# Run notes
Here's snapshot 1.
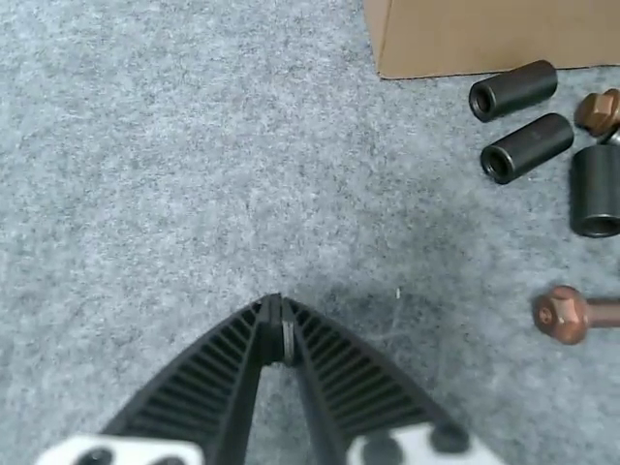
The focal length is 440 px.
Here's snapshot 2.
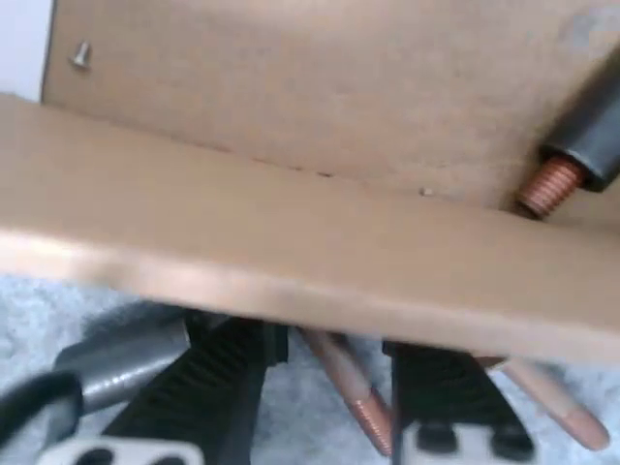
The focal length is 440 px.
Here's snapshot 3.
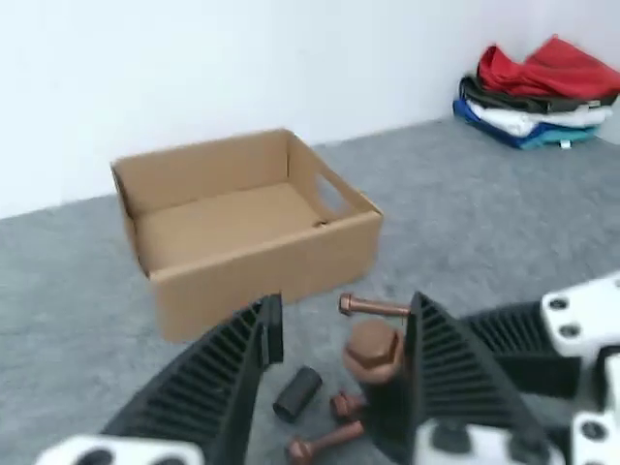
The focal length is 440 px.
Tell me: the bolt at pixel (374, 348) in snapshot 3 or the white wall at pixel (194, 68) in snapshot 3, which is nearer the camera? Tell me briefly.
Closer: the bolt
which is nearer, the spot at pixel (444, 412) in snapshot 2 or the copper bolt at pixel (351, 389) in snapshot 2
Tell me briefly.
Should be the spot at pixel (444, 412) in snapshot 2.
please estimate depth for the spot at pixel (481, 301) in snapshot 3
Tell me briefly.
Estimated at 376 mm.
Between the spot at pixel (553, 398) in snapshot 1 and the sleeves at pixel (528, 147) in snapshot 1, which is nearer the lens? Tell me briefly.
Pretty sure it's the spot at pixel (553, 398) in snapshot 1.
